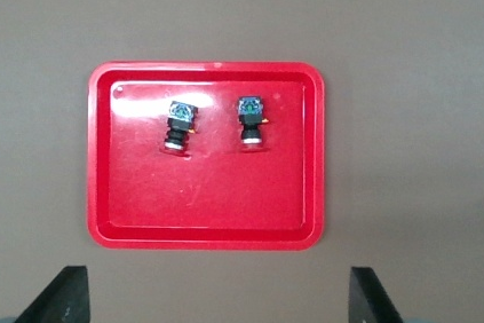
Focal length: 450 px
Does a 10 cm opening suffice to grasp the red tray at x=216, y=196 across its width? Write 1 for yes and 0 for no.
0

Where along the depth axis is the red tray at x=216, y=196, counting from the camera?
That's 65.4 cm.

